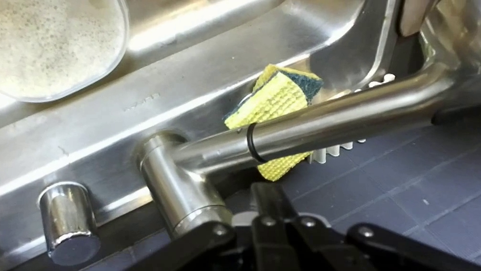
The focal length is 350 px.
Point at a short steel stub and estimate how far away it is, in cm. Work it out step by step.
Pixel: (68, 220)
Endpoints: (59, 182), (77, 265)
Size in the image = sqrt((77 - 59)^2 + (265 - 182)^2) = 85 px
Real size ≈ 7.7 cm
Distance = focal length * real size / size in the image = 350 * 7.7 / 85 = 31.7 cm
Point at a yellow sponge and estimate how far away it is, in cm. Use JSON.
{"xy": [275, 100], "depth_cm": 30.8}
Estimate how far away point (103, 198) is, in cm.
35.8
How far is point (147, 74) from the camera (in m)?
0.373
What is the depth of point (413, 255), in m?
0.108
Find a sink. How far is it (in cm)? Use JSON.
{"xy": [188, 98], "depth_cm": 33.5}
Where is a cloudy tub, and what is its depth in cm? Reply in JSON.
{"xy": [30, 43], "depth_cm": 31.5}
